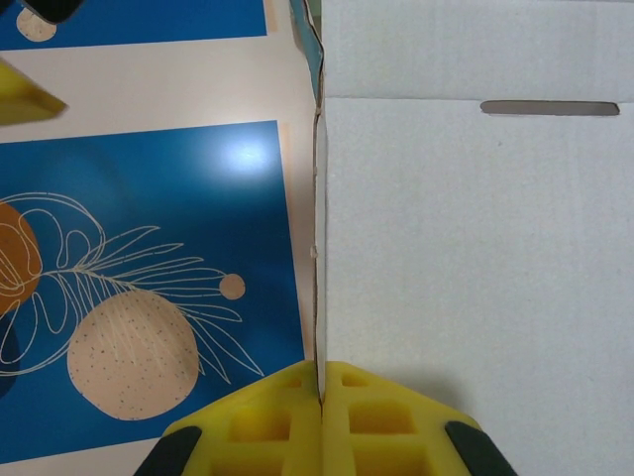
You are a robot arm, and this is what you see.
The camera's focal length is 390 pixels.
camera to point (239,230) distance pls
About 54.6 centimetres.
Let me know the depth of point (173,389).
About 52.8 centimetres.
What's the range from the camera to point (69,444)?
About 51.2 centimetres.
What's the depth to point (250,54)?
About 55.8 centimetres.
Find out if point (239,385) is farther than 30 centimetres from the camera
Yes.
Is the camera more than 130 centimetres away from point (271,331)?
No.
please estimate depth for point (78,370)
About 51.8 centimetres.
